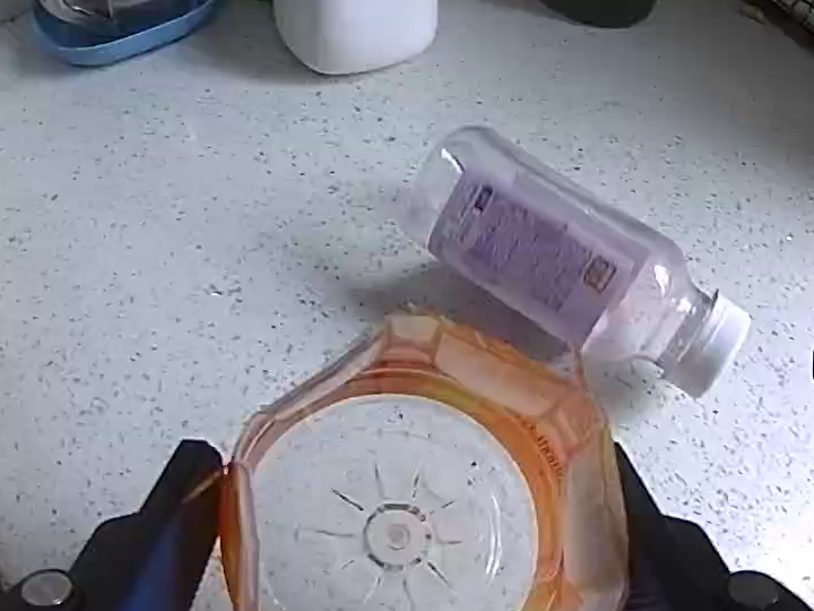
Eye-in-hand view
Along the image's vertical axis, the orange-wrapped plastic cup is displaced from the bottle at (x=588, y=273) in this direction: down.
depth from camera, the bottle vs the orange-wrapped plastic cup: farther
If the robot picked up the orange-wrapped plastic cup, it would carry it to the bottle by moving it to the right in the frame.
